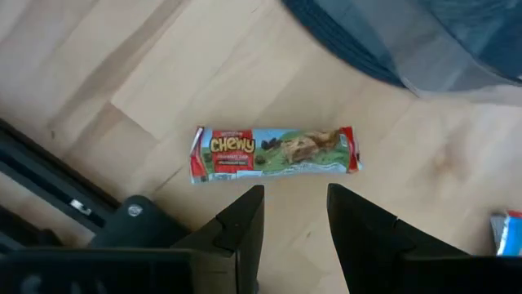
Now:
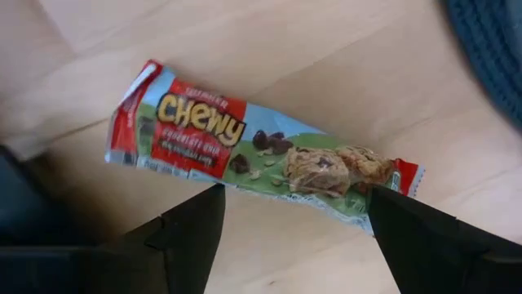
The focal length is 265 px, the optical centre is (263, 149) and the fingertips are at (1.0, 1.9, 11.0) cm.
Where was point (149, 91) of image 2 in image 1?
[202, 141]
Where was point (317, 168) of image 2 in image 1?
[299, 147]
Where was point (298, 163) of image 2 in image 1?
[289, 148]
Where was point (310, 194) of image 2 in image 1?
[301, 162]
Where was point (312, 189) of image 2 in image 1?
[301, 158]
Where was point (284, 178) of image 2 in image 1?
[284, 158]
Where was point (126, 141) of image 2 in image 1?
[199, 170]
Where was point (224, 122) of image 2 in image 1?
[244, 142]
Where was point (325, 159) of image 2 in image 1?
[301, 141]
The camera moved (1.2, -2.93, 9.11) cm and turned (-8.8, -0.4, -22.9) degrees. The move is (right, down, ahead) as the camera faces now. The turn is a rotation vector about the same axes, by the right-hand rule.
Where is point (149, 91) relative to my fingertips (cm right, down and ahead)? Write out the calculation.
Same point in image 1: (202, 141)
Lens distortion: small
Corrected for the turn = (202, 141) rotated by (8.8, 0.4, 22.9) degrees = (219, 77)
Parallax in x = 219 − 149 = 70 px
Pixels from centre = 219 − 263 = -44 px
Depth = (focal length × move right − pixels from centre × move ahead) ÷ parallax = (265 × 1.2 − (-44) × 9.11) ÷ 70 = (318 − (-400.84)) ÷ 70 = 718.84 ÷ 70 = 10.3 cm
Right of the camera = (x − centre x) × depth ÷ focal length = (149 − 263) × 10.3 ÷ 265 = -4.4 cm
Down from the camera = (y − centre y) × depth ÷ focal length = (91 − 149) × 10.3 ÷ 265 = -2.3 cm
Offset = (right, down, depth) − fingertips = (-4.4, -2.3, 10.3) − (1.0, 1.9, 11.0) = (-5.4, -4.2, -0.7) cm
Between the fingers? no
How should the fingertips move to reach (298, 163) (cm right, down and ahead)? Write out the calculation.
Same point in image 1: (289, 148)
Lens distortion: small
Corrected for the turn = (289, 148) rotated by (8.8, 0.4, 22.9) degrees = (297, 119)
Parallax in y = 119 − 163 = -44 px
Pixels from centre = 119 − 149 = -30 px
Depth = (focal length × move down − pixels from centre × move ahead) ÷ parallax = (265 × (-2.93) − (-30) × 9.11) ÷ (-44) = (-776.45 − (-273.3)) ÷ (-44) = -503.15 ÷ (-44) = 11.4 cm
Right of the camera = (x − centre x) × depth ÷ focal length = (298 − 263) × 11.4 ÷ 265 = 1.5 cm
Down from the camera = (y − centre y) × depth ÷ focal length = (163 − 149) × 11.4 ÷ 265 = 0.6 cm
Offset = (right, down, depth) − fingertips = (1.5, 0.6, 11.4) − (1.0, 1.9, 11.0) = (0.5, -1.3, 0.4) cm
Between the fingers? maybe
